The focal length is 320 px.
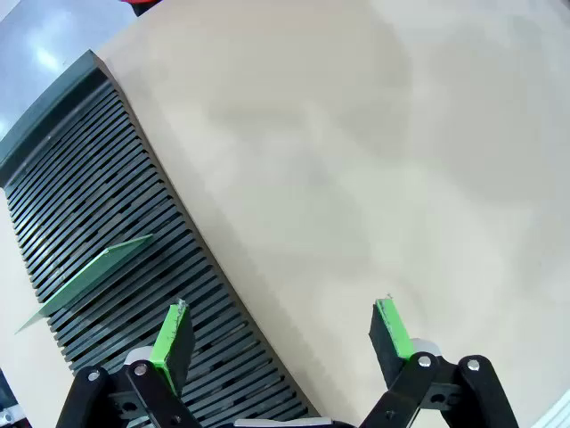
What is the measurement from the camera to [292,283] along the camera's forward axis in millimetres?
242

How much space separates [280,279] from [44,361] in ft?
0.900

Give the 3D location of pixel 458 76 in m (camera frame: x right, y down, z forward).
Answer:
(0.162, -0.133, 0.251)

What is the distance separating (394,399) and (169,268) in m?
0.194

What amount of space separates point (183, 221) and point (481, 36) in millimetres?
343

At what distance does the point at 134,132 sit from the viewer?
0.251 metres

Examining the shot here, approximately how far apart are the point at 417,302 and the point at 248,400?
148mm

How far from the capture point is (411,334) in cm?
22.8

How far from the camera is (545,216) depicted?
0.744 feet

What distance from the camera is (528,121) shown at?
0.239 m

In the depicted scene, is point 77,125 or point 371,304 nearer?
point 371,304

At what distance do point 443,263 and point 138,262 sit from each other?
24.0cm

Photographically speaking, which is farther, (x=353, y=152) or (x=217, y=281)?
(x=353, y=152)

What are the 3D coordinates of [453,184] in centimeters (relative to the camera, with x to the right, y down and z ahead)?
(13.9, -2.9, 23.9)

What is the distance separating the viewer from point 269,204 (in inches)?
9.90

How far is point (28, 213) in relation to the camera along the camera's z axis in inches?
9.98

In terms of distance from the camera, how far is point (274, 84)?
26.5 cm

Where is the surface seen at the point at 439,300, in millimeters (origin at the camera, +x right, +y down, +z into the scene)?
(122, 65, 229)

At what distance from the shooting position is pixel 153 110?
0.273 m

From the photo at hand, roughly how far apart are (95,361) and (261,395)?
0.490 feet

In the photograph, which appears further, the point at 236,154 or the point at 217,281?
the point at 236,154
